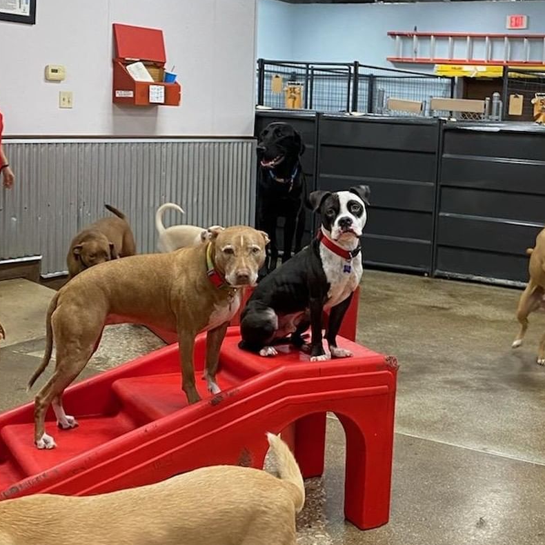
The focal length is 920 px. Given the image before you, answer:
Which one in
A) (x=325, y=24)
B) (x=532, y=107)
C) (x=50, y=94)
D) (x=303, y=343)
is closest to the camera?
(x=303, y=343)

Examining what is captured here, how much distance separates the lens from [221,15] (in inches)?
336

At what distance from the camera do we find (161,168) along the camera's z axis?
8036 millimetres

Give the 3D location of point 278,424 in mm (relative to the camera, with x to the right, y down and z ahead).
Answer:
(21, 531, 3204)

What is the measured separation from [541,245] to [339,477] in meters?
2.72

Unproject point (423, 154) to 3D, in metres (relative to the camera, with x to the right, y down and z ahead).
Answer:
(1.41, -1.11, 8.54)

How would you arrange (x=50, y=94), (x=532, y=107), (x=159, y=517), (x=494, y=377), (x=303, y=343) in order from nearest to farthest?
1. (x=159, y=517)
2. (x=303, y=343)
3. (x=494, y=377)
4. (x=50, y=94)
5. (x=532, y=107)

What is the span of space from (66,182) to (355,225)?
168 inches

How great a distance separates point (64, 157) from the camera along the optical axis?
7142 millimetres

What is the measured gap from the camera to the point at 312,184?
908cm

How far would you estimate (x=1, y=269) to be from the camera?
6811mm

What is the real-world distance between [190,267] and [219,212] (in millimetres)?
5576

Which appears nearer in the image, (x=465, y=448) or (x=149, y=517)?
(x=149, y=517)

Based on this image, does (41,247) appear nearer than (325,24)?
Yes

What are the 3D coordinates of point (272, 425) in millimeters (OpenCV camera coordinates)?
(-1, 533, 3189)

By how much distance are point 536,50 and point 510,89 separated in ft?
7.12

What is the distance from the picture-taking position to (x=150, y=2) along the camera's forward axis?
7.76 m

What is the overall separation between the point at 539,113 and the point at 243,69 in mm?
3422

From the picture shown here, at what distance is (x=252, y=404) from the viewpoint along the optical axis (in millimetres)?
3141

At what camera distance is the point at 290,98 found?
1261 centimetres

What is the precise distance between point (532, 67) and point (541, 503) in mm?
13653

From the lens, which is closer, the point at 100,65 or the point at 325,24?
the point at 100,65

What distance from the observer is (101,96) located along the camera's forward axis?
7519mm
